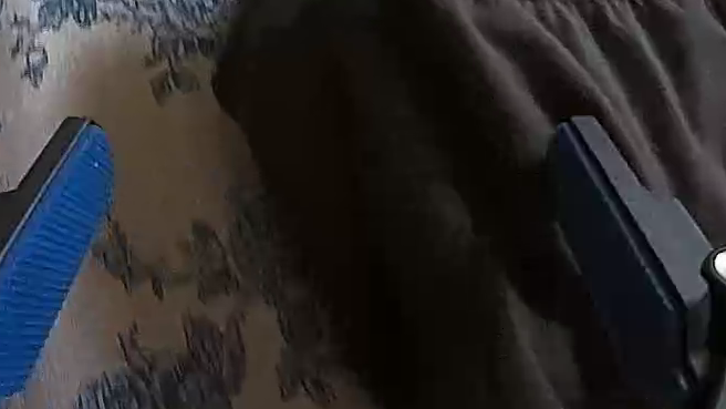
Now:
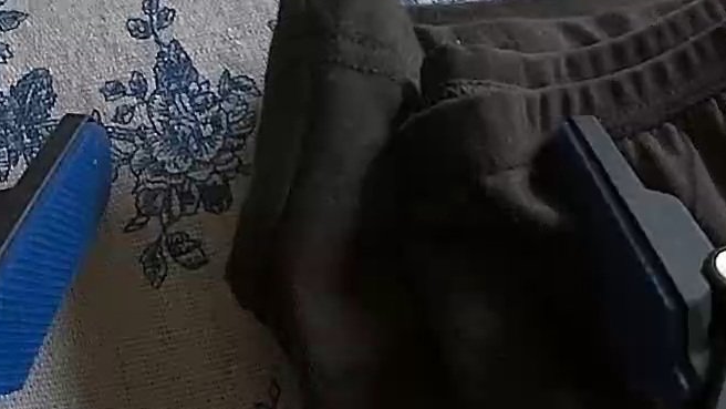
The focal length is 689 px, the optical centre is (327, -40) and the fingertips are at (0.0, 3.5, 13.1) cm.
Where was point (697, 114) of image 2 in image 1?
[579, 12]
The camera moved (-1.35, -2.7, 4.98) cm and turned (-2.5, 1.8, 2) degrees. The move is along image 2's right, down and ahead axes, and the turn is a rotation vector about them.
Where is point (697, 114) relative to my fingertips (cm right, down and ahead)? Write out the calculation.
Same point in image 1: (579, 12)
Lens distortion: too large to triangulate
Estimated depth: about 11.9 cm
Right of the camera: about 7.3 cm
Down from the camera: about 3.0 cm
From the fingertips = (right, down, depth) - fingertips = (7.3, 3.0, 11.9) - (0.0, 3.5, 13.1) = (7.3, -0.5, -1.2) cm
Would closing now pinch that exact spot? no
